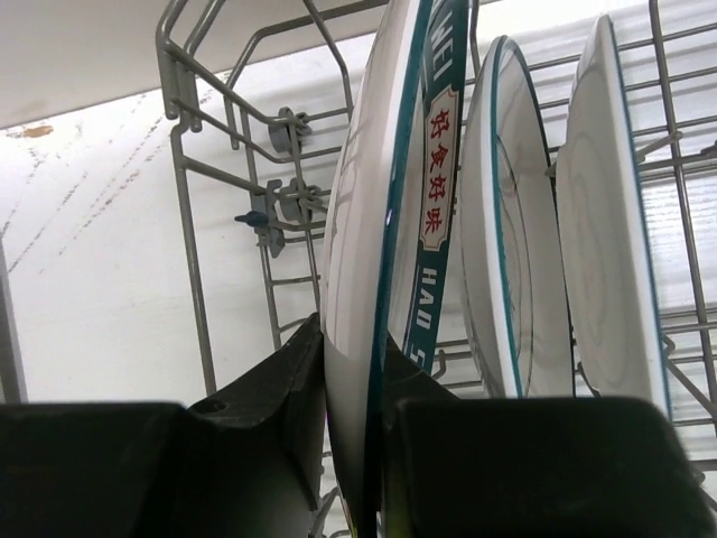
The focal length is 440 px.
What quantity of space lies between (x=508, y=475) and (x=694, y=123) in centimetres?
35.3

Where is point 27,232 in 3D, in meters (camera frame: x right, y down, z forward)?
(-0.304, -0.039, 0.395)

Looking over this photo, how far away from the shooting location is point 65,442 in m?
0.03

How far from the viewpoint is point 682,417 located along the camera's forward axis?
29.9 centimetres

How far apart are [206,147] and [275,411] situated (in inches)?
13.14

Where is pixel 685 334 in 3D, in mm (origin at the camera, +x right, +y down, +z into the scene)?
(221, 41, 297)

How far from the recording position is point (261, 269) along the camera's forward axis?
0.35 m

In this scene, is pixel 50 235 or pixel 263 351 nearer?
pixel 263 351

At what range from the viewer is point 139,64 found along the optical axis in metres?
0.32

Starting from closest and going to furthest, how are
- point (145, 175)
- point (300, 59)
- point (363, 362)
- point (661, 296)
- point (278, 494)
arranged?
point (278, 494) → point (363, 362) → point (661, 296) → point (300, 59) → point (145, 175)

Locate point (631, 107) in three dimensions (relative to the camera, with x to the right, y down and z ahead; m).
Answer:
(0.185, -0.115, 0.297)

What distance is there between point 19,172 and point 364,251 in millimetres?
442

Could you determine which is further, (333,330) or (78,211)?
(78,211)

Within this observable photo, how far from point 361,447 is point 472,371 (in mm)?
244

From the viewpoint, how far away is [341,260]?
96 mm

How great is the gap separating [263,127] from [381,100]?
0.896 feet

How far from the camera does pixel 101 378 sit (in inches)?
15.21

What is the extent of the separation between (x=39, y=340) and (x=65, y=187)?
0.14 meters

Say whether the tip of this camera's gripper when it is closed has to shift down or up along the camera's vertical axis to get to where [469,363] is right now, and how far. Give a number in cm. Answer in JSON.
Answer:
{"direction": "down", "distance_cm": 4.8}

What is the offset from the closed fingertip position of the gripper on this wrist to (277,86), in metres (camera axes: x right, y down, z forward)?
(-0.060, -0.164, 0.192)

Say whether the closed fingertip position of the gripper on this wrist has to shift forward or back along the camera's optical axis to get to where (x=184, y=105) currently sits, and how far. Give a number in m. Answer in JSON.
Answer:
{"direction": "forward", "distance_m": 0.051}

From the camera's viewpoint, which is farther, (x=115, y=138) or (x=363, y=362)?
(x=115, y=138)

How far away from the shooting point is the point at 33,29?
0.28m

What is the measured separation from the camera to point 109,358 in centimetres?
38.4

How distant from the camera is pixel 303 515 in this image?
8.4cm

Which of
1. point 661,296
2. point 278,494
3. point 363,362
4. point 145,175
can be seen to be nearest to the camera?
point 278,494

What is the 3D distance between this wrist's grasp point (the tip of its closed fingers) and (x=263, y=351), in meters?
0.22
